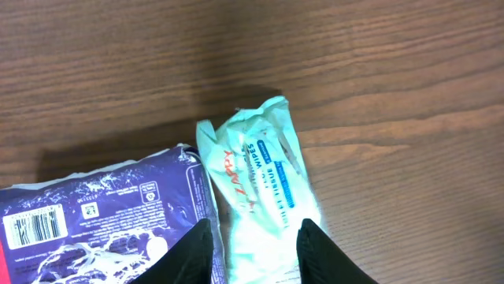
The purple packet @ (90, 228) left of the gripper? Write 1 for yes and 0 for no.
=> 1
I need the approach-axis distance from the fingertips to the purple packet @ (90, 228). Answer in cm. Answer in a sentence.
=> The fingertips would draw even with the purple packet @ (90, 228) after a forward move of 3.3 cm.
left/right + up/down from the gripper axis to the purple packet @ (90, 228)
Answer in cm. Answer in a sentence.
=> To line the gripper up with the purple packet @ (90, 228) in its own frame, it should move 8.9 cm to the left and 3.1 cm down.
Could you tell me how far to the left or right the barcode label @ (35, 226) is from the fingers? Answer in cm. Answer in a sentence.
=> The lateral move that lines the hand up with the barcode label @ (35, 226) is 11.8 cm to the left.
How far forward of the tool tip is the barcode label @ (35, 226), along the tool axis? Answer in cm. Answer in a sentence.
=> Ignoring sideways offset, the barcode label @ (35, 226) is ahead of the fingertips along the tool axis by 3.3 cm.
